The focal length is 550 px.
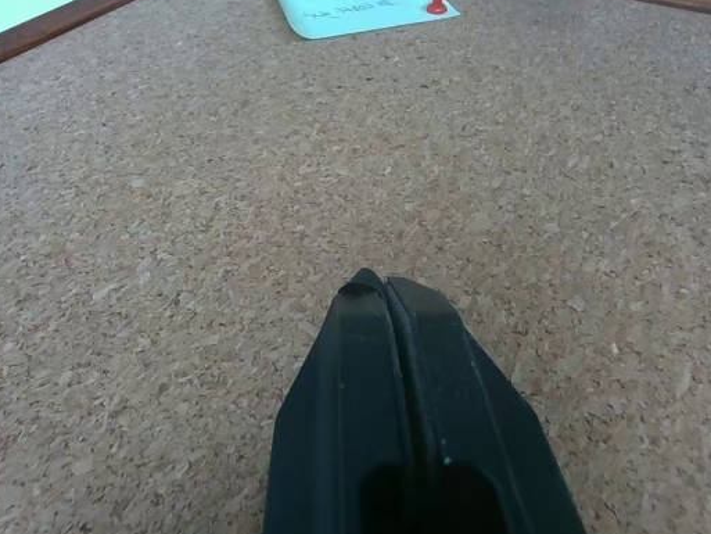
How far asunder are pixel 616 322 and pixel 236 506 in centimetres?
7.9

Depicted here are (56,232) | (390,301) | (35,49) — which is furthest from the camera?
(35,49)

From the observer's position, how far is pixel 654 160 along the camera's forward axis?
0.144 metres

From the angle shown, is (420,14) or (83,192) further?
(420,14)

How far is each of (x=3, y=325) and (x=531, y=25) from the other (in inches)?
7.46

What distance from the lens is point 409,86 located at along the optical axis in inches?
6.69

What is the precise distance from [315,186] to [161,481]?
0.077 meters

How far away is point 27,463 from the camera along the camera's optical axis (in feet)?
0.304

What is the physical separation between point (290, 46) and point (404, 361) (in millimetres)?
151

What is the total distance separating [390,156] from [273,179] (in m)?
0.032

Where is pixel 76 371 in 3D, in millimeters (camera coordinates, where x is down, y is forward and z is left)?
(20, 105, 54)

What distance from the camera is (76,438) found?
96mm

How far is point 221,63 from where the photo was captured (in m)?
0.183

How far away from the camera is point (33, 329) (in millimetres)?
111

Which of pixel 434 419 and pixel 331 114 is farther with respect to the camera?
pixel 331 114

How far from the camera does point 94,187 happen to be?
0.141 m

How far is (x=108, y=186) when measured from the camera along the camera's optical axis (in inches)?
5.54

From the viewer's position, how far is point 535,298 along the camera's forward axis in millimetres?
114

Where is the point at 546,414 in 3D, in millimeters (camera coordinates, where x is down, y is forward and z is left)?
(26, 98, -34)

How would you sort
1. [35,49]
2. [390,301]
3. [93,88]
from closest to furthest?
[390,301] → [93,88] → [35,49]

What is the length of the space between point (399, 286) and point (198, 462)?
0.045 m

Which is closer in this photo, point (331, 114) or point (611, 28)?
point (331, 114)

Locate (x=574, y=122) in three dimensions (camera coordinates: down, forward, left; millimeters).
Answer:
(-41, 155, -62)
